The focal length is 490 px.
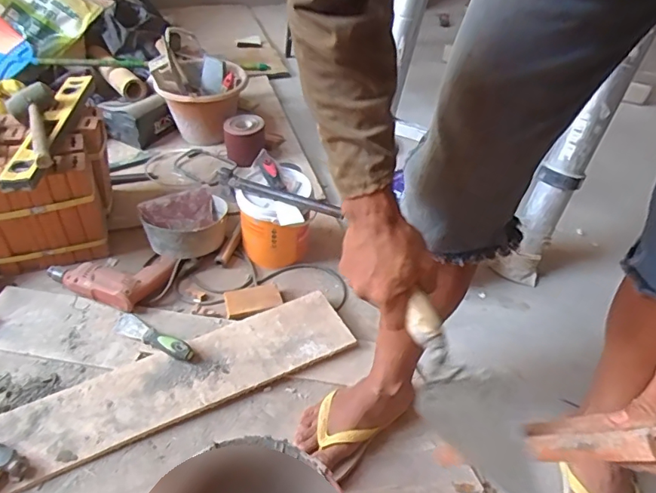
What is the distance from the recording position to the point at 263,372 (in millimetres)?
852

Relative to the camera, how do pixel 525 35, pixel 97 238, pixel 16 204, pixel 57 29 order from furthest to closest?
1. pixel 57 29
2. pixel 97 238
3. pixel 16 204
4. pixel 525 35

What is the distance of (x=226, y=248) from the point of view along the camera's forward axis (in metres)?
1.075

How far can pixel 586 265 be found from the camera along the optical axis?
1.144 meters

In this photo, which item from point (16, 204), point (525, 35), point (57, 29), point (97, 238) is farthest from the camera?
point (57, 29)

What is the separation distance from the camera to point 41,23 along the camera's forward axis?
4.742ft

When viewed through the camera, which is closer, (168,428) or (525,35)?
(525,35)

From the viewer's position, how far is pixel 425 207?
1.887 ft

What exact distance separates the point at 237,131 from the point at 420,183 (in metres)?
0.855

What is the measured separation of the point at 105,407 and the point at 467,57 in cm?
73.2

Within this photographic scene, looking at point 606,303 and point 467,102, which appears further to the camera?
point 606,303

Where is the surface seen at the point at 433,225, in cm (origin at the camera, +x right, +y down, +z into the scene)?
(12.0, -2.3, 58.8)

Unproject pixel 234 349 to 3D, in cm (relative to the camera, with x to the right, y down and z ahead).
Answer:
(-17.7, 19.2, 88.3)

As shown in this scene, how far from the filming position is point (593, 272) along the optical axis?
1126mm

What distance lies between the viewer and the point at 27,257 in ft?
3.148

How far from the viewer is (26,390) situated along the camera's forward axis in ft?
2.588

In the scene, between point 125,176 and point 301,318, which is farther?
point 125,176

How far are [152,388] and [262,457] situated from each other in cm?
30.7

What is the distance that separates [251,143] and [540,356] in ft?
2.841

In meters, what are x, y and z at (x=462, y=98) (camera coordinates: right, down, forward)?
(0.134, -0.150, 0.526)

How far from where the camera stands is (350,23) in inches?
15.96

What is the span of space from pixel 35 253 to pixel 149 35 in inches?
35.36

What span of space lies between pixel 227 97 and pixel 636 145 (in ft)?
4.167
